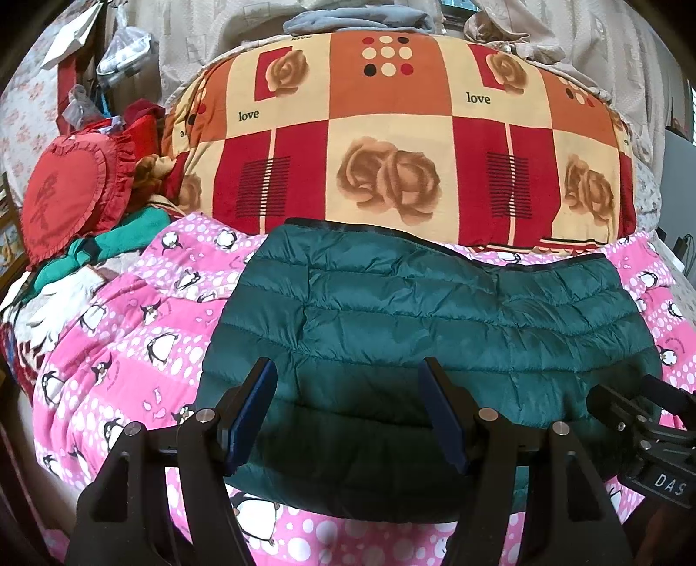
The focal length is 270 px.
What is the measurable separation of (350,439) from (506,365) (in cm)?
11.2

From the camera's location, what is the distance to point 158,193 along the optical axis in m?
0.485

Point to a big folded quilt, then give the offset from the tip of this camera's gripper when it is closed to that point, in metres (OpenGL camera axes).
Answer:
[392,130], offset (0.087, 0.354, -0.327)

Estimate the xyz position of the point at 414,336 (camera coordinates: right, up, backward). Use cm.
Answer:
(4.4, -3.0, -17.4)

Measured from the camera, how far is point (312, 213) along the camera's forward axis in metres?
0.507

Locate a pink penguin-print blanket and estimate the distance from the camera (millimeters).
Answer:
(131, 348), 268 millimeters

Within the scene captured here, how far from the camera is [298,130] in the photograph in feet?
1.627

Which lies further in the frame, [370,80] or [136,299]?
[370,80]

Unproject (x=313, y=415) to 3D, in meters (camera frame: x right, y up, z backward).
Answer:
(-0.021, -0.073, -0.146)

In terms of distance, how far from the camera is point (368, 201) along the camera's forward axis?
48.9 cm

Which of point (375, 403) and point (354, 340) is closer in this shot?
point (375, 403)

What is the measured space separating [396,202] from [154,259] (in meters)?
0.461

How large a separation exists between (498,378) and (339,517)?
13.7 cm

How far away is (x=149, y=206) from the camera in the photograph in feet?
1.462

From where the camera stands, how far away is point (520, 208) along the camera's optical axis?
44.9cm

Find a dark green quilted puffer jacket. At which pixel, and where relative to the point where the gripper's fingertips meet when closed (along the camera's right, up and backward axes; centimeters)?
(413, 322), offset (4.6, 1.3, -5.3)

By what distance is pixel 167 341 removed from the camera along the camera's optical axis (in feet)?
0.920

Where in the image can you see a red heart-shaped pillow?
[70, 196]

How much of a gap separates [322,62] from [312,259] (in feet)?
1.701

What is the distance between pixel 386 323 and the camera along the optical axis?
184mm

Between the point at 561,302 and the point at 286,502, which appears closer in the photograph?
the point at 286,502
